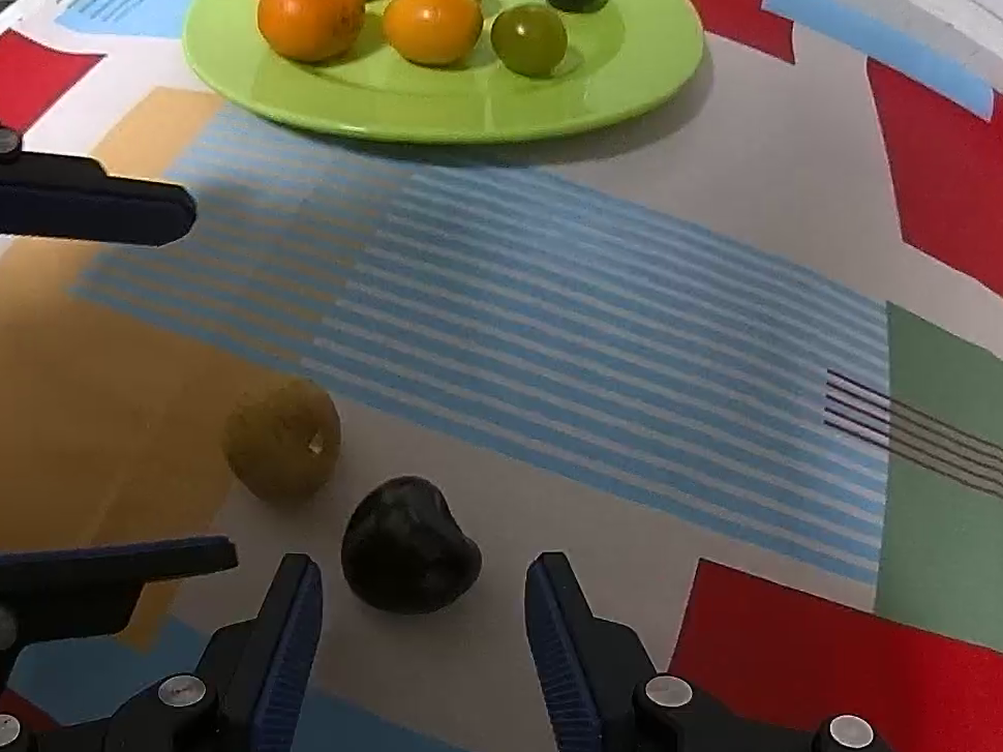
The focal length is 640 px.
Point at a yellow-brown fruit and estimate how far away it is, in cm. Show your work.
Pixel: (282, 439)
Edge pixels: (231, 469), (339, 420)
Span in the image = sqrt((339 - 231)^2 + (469 - 420)^2) = 119 px
Real span: about 2.6 cm
Distance = focal length * real span / span in the image = 640 * 2.6 / 119 = 14.0 cm
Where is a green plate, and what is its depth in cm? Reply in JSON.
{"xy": [632, 51], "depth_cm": 21.5}
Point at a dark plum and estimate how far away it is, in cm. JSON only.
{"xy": [409, 544], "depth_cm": 12.1}
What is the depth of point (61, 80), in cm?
23.8
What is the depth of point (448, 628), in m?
0.134
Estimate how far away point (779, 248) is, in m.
0.184
